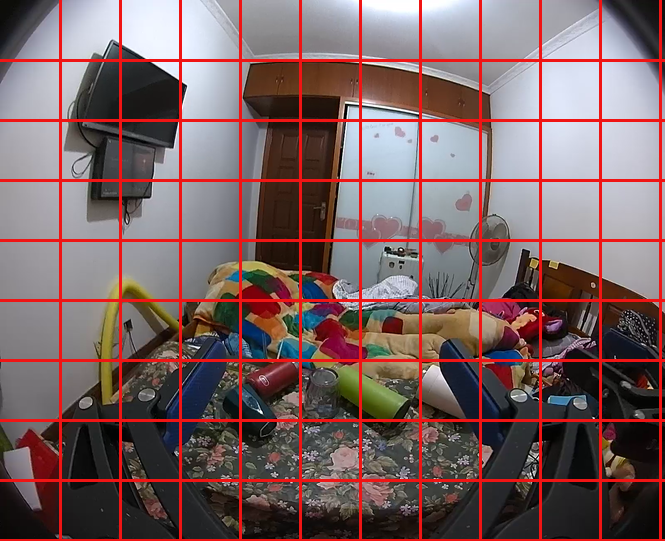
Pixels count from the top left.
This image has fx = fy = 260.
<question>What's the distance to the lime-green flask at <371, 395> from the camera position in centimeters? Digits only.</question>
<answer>44.1</answer>
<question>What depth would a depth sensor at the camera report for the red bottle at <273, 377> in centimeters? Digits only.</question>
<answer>47.8</answer>
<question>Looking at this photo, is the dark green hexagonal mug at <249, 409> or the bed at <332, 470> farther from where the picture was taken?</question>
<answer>dark green hexagonal mug</answer>
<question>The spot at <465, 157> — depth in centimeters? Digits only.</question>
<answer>211.4</answer>
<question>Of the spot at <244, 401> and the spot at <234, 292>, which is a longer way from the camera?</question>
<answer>spot at <234, 292></answer>
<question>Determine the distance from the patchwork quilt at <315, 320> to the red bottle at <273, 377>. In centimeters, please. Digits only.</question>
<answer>54.9</answer>
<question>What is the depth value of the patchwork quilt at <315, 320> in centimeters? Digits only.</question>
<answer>102.5</answer>
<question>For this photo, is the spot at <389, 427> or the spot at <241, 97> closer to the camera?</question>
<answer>spot at <389, 427></answer>
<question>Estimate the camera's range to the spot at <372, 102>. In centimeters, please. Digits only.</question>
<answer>203.8</answer>
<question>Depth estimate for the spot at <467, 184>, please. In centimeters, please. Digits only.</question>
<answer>217.3</answer>
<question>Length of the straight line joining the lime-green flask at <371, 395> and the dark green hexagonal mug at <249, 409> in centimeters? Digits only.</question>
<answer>22.8</answer>
